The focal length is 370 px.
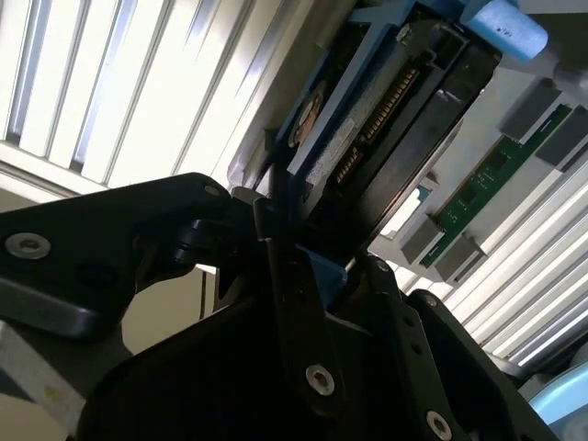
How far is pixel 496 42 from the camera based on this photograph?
0.099 metres

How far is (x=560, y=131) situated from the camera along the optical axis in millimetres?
237

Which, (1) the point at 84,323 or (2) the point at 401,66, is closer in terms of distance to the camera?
(1) the point at 84,323

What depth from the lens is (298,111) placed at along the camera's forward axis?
0.208 meters

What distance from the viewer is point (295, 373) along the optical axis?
0.064 meters

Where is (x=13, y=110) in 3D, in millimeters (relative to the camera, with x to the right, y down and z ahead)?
(-180, -70, 232)

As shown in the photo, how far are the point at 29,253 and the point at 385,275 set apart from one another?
0.099 meters

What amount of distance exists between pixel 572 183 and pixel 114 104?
33.1 centimetres

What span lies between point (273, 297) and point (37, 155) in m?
0.248

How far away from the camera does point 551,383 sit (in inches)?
13.60

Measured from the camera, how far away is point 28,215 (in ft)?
0.239

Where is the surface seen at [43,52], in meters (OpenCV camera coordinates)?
(-0.148, -0.099, 0.215)

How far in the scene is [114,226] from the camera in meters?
0.081

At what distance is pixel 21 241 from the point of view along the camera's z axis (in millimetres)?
67

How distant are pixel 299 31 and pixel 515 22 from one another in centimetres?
14.0

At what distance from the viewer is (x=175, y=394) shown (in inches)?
2.37

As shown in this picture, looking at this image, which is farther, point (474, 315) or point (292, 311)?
point (474, 315)

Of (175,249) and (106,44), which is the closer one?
(175,249)

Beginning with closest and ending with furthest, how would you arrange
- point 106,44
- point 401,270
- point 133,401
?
point 133,401, point 106,44, point 401,270

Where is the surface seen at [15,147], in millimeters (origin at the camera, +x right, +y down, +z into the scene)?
(-188, -48, 245)

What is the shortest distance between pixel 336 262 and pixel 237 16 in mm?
160

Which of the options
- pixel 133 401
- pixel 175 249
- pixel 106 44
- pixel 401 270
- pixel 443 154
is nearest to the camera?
pixel 133 401

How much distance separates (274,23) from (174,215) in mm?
162
